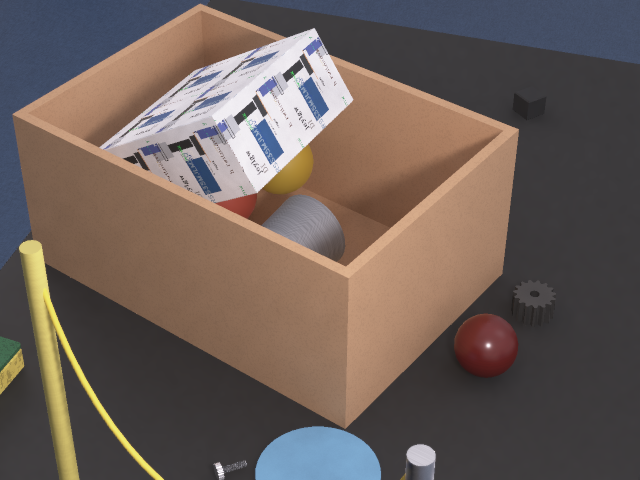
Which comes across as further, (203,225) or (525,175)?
(525,175)

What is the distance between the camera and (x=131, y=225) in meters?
1.201

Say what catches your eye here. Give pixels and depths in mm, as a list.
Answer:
- box (237, 119): 1146 mm

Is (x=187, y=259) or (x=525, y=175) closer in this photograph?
(x=187, y=259)

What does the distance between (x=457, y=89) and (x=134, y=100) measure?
419 millimetres

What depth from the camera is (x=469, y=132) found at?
48.72 inches

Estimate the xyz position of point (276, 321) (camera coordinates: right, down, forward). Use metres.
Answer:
(-0.037, 0.069, 1.139)

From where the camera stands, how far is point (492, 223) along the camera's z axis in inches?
49.13

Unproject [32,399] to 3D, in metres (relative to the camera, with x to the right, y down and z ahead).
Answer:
(-0.252, 0.140, 1.183)

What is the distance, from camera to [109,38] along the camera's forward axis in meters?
3.104

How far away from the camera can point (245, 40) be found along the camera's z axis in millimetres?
1361

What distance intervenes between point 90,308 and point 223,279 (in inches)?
7.24

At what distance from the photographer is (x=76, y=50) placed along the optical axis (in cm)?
306.2

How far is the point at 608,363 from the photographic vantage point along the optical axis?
48.08 inches

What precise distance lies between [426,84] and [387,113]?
1.018 feet

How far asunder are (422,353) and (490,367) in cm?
7.8

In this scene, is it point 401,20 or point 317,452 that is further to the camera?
point 401,20

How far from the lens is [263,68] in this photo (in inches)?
46.80
